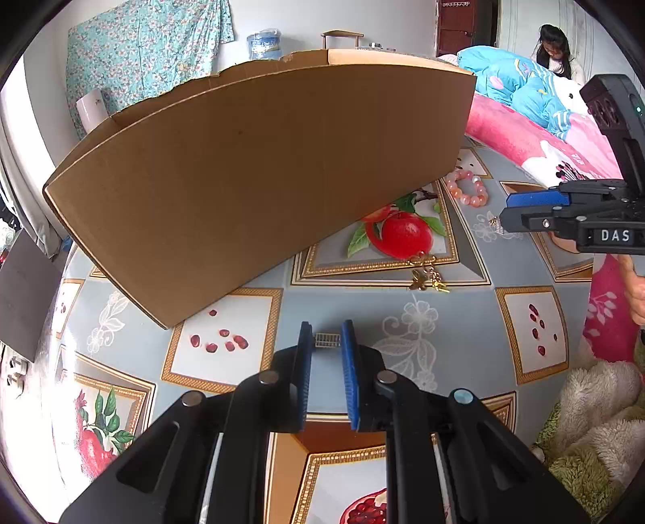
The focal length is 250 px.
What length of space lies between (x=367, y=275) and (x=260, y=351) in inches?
3.04

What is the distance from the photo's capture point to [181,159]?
7.5 centimetres

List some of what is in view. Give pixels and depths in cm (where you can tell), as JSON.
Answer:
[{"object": "tall box", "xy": [262, 181], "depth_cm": 10.7}, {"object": "person", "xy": [554, 48]}, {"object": "small silver comb-shaped earring", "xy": [327, 341], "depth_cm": 12.7}]

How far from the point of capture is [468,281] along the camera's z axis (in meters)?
0.143

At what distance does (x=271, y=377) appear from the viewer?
0.254ft

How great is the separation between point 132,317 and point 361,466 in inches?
6.78

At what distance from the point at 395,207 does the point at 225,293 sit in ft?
0.463

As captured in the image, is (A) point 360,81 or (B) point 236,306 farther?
(B) point 236,306

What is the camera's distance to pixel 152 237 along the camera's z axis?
8.9 cm

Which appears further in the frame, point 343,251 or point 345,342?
point 343,251

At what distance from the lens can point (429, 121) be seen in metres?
0.143

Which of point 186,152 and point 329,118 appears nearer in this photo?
point 186,152

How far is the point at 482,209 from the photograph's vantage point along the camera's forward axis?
0.187 m

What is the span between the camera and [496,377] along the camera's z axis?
10.3 cm

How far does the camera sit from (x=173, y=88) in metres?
0.176

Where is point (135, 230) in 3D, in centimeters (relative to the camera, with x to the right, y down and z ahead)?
(-7.8, -1.7, 8.1)

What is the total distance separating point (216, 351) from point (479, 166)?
0.311 metres

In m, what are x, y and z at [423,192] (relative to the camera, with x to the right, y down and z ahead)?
(0.090, -0.071, 0.200)
